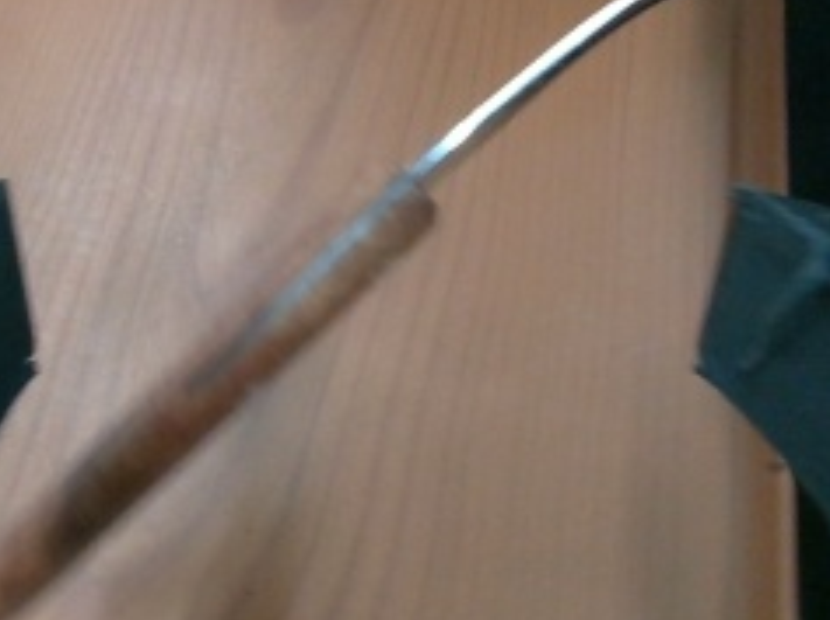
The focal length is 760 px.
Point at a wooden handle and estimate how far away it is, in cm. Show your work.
Location: (152, 439)
Edge pixels: (164, 390), (207, 436)
Span in the image = sqrt((207 - 164)**2 + (436 - 390)**2) = 63 px
True span ~ 1.5 cm
Depth = focal length * true span / span in the image = 760 * 1.5 / 63 = 18.1 cm
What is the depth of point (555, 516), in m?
0.174
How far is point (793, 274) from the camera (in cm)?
7.8
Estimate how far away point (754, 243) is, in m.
0.084
